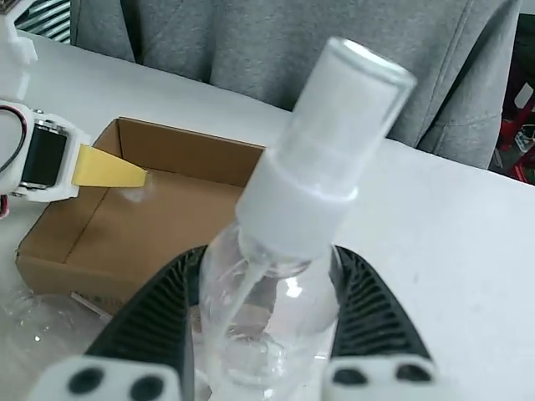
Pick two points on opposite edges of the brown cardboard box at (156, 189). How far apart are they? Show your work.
Real span ~ 16.1 cm
Edge pixels: (79, 293), (199, 133)
Apparent span = sqrt((199 - 79)**2 + (293 - 133)**2) = 200 px
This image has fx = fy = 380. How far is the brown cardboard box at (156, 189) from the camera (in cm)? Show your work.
Distance = focal length * real span / apparent span = 380 * 16.1 / 200 = 30.6 cm
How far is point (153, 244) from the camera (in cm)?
31.2
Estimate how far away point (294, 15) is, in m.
0.436
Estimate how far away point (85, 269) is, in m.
0.245
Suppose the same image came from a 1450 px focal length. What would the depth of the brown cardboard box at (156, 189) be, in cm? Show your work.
Distance = focal length * real span / apparent span = 1450 * 16.1 / 200 = 116.7 cm
